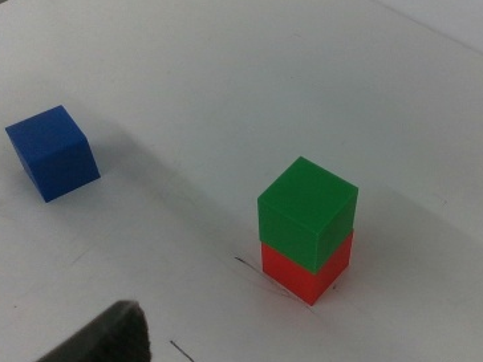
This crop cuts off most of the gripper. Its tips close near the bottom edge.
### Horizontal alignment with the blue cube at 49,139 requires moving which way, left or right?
left

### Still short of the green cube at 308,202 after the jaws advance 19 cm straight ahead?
yep

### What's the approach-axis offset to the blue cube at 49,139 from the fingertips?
~0.365 m

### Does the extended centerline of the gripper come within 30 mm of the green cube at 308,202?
nope

